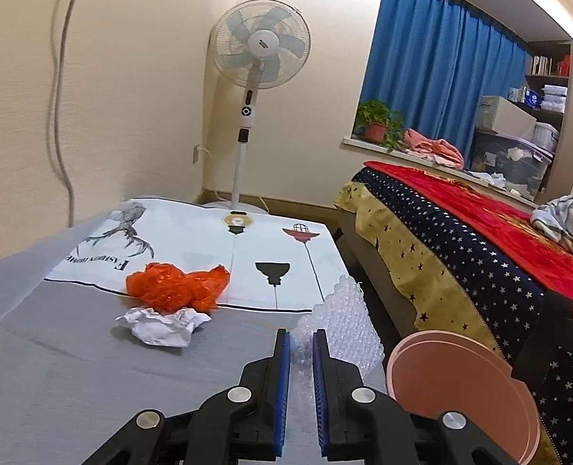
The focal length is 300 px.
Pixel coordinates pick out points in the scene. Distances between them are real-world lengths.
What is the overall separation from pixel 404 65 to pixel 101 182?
236.0cm

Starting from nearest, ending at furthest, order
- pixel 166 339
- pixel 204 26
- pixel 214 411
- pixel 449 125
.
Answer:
pixel 214 411 < pixel 166 339 < pixel 204 26 < pixel 449 125

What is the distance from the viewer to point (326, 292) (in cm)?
43.1

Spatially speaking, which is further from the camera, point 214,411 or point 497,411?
point 497,411

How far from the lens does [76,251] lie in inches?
16.27

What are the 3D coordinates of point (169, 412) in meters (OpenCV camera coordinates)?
(-0.106, 0.155, 0.210)

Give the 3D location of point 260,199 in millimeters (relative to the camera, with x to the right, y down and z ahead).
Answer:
(-149, -189, 1696)

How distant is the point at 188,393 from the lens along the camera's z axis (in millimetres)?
236

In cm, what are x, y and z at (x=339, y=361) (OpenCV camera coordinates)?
(1.8, 4.4, 9.4)

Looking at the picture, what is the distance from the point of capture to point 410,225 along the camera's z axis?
0.716 m

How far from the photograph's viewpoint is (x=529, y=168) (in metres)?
1.757

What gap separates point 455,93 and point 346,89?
132.0cm

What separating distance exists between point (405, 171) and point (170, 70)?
892 millimetres

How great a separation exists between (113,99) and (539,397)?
0.880 metres

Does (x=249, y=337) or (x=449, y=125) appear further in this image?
(x=449, y=125)

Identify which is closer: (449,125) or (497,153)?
(497,153)

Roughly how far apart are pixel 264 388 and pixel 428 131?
2.594m

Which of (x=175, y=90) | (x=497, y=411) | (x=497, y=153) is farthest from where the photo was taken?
(x=497, y=153)

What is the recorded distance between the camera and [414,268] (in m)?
0.655

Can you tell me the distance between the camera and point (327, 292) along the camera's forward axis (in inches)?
16.97

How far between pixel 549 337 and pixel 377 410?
166mm

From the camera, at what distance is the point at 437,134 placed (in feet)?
7.217

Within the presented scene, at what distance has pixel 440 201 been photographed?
2.219 ft
